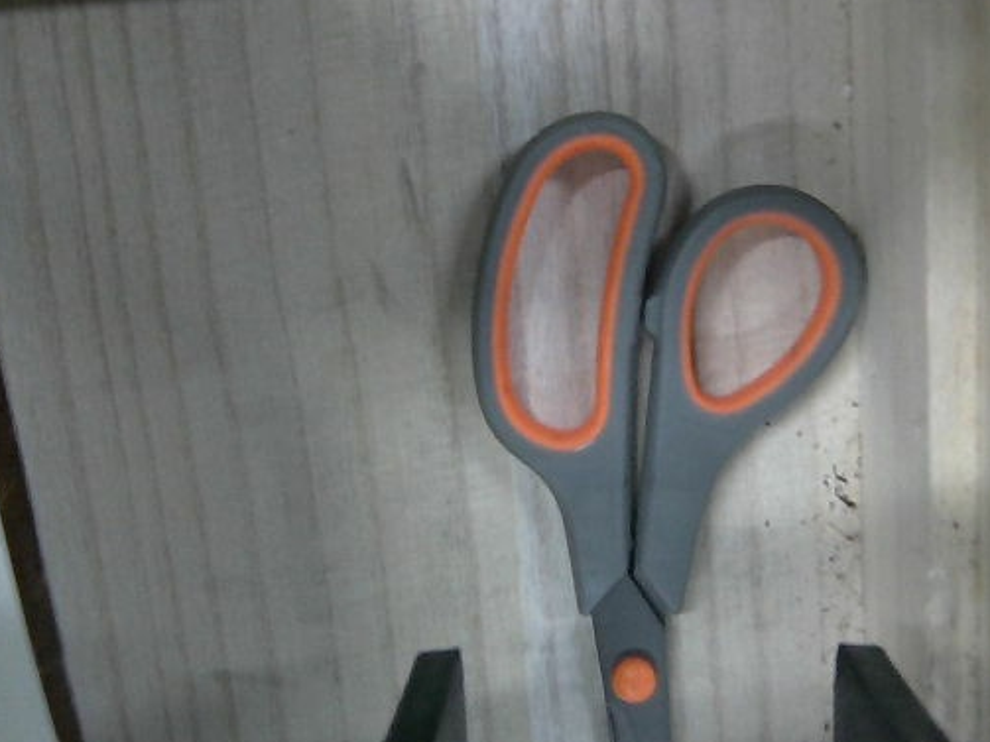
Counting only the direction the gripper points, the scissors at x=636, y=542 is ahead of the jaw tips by 4.0 centimeters.
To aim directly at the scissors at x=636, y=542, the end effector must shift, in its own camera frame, up.
